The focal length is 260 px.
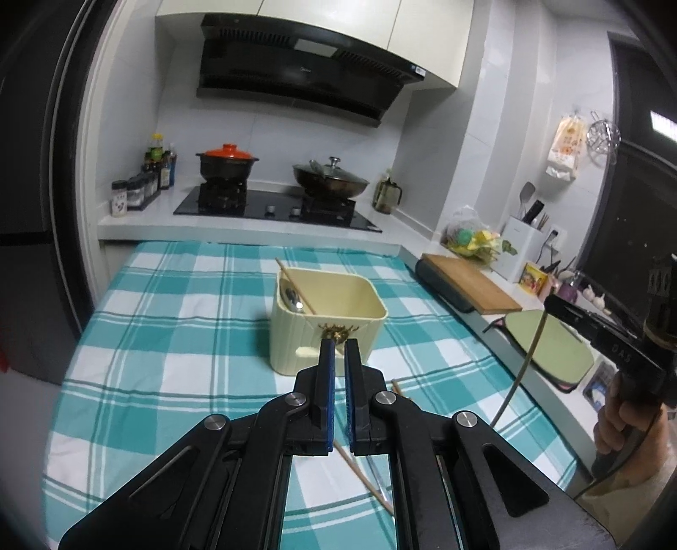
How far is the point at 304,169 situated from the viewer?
0.933 m

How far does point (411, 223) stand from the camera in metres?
1.187

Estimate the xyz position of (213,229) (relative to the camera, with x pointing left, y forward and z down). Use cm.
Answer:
(34.6, 66.7, -14.3)

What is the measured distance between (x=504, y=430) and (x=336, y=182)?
0.889 m

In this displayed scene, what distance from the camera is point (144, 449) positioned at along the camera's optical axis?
200mm

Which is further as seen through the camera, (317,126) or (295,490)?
(317,126)

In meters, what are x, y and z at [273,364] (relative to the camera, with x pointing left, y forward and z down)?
(0.097, 0.380, 0.129)

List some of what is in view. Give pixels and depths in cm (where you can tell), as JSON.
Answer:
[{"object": "bin", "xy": [326, 315]}, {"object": "loose chopstick", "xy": [364, 478], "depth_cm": 25.3}]

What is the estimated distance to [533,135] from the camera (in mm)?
740

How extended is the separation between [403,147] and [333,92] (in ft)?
1.642

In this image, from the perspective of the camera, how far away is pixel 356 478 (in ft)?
0.834

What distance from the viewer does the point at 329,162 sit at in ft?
4.035

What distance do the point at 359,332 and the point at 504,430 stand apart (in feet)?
1.108

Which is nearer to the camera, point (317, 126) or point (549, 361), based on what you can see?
point (549, 361)

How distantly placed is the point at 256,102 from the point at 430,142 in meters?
0.828

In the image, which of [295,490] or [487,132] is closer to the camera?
[295,490]

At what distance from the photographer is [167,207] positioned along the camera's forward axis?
72.9 centimetres

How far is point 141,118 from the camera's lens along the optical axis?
640mm
